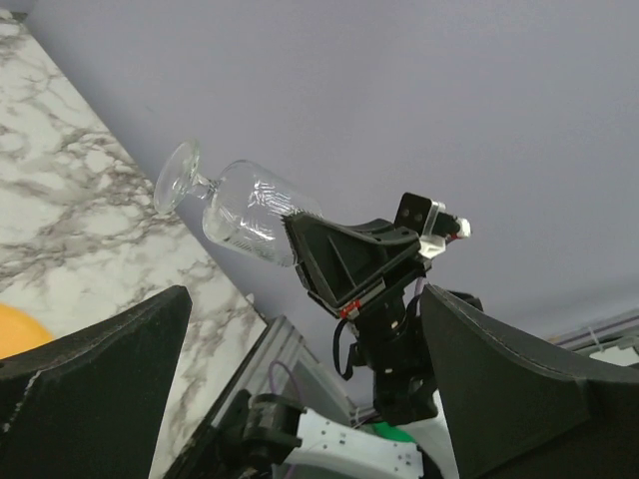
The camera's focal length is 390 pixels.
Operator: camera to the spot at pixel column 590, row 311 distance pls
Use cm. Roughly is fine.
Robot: Close to 67 centimetres.
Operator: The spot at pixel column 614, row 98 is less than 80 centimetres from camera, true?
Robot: yes
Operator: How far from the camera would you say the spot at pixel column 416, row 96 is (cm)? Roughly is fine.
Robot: The depth is 59 centimetres.
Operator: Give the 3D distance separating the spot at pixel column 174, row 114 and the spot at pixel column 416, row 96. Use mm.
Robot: It's about 438 millimetres.
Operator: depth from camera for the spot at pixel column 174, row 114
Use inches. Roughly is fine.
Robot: Estimated at 28 inches.
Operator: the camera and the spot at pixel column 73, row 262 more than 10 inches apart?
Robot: yes
